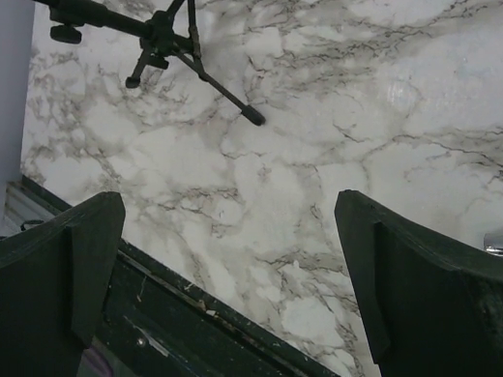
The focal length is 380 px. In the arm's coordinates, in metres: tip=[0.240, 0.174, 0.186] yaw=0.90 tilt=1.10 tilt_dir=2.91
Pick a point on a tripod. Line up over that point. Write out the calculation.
Tripod: pixel (169, 36)
Going straight down, the gripper lands at: (386, 185)
Error right in the picture ≈ -0.167 m
Error up in the picture ≈ 0.136 m
Picture right, in the arm's axes = (cos(yaw), sin(yaw)) = (cos(0.90), sin(0.90)) = (0.622, 0.783)
Picture up, in the arm's axes = (-sin(yaw), cos(yaw)) = (-0.783, 0.622)
Move = error right × picture right + error up × picture up = -0.167 × (0.622, 0.783) + 0.136 × (-0.783, 0.622) = (-0.210, -0.046) m
Goal = tip + move = (0.240, 0.174) + (-0.210, -0.046) = (0.030, 0.128) m
Distance to move = √((-0.210)² + (-0.046)²) = 0.215 m
Lined up already (within 0.02 m)? 0.215 ≥ 0.02, so no
